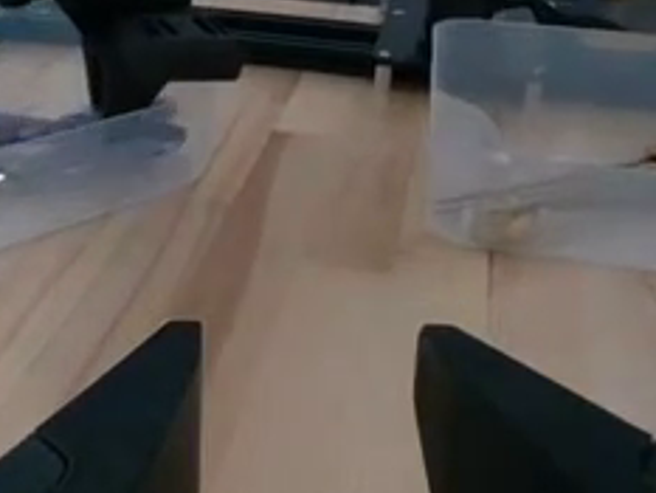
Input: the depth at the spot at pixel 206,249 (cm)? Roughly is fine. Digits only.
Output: 45
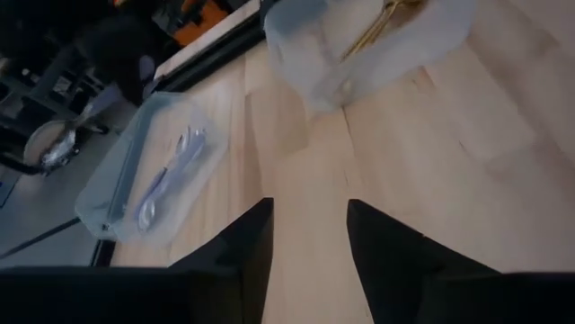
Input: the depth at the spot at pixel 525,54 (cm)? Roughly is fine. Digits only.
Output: 25
